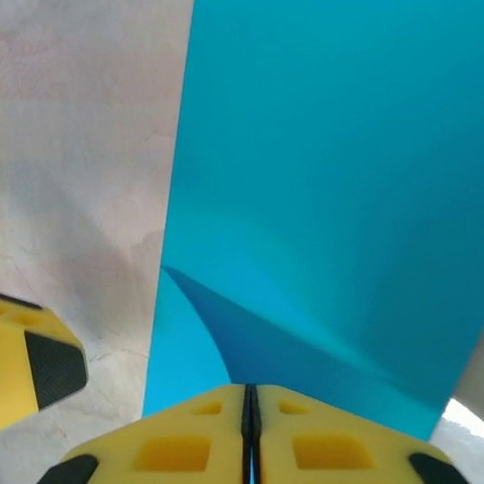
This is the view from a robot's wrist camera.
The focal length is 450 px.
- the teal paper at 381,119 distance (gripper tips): 6.6 centimeters.
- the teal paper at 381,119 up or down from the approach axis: Up.
